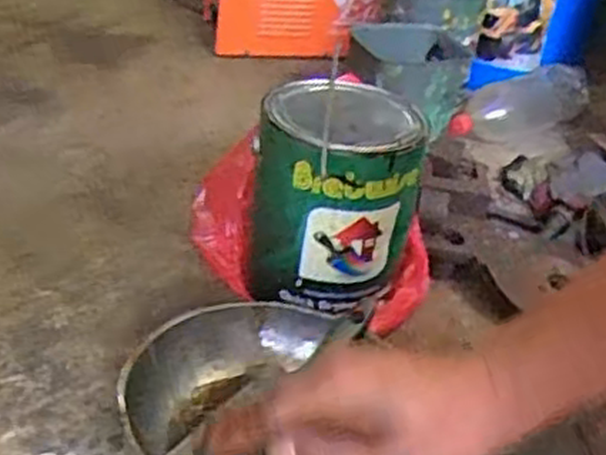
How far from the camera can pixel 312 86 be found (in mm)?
842

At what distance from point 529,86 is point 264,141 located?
2.307 ft

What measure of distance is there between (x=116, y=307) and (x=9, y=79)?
2.466 ft

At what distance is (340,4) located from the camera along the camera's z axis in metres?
1.418

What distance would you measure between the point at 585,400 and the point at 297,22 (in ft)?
3.961

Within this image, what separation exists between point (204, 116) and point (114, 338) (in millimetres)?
583

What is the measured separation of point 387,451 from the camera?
372mm

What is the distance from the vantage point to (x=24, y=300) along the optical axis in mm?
834

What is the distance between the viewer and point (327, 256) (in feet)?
2.549

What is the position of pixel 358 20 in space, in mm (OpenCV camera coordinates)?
(103, -382, 1473)

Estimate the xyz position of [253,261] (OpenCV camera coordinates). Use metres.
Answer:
(-0.054, 0.037, 0.873)

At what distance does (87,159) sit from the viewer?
44.91 inches

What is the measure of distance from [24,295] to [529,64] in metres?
0.941

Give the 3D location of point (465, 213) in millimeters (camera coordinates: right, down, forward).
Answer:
(192, -17, 950)

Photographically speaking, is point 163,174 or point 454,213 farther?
point 163,174

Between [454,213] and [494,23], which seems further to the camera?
[494,23]

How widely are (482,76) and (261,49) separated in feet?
1.369

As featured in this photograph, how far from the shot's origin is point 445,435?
0.377 m

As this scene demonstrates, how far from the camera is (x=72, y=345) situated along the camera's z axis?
77.8 cm

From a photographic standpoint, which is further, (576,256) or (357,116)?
(576,256)

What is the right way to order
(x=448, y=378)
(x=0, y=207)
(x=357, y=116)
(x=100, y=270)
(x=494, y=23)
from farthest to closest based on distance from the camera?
1. (x=494, y=23)
2. (x=0, y=207)
3. (x=100, y=270)
4. (x=357, y=116)
5. (x=448, y=378)

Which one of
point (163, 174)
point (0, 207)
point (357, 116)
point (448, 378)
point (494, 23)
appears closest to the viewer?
point (448, 378)

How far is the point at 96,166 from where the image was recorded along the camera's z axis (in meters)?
1.144
